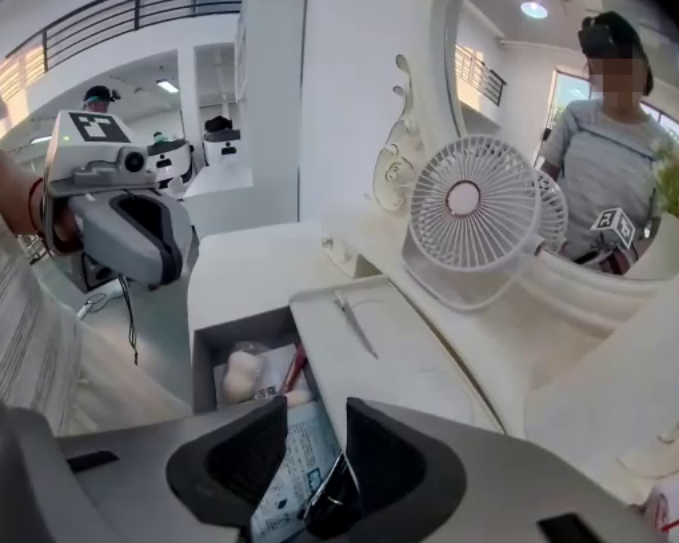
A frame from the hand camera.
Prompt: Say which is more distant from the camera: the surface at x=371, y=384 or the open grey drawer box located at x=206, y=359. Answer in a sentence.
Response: Of the surface at x=371, y=384 and the open grey drawer box located at x=206, y=359, the camera is farther from the open grey drawer box located at x=206, y=359.

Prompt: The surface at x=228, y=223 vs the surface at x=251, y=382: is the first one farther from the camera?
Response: yes

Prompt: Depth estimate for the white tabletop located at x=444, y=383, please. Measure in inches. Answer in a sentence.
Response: Relative to the camera, the white tabletop located at x=444, y=383 sits at a depth of 6.7 in.

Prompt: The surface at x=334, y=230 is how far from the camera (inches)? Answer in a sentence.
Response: Along the camera's viewing axis, the surface at x=334, y=230 is 15.8 in out.

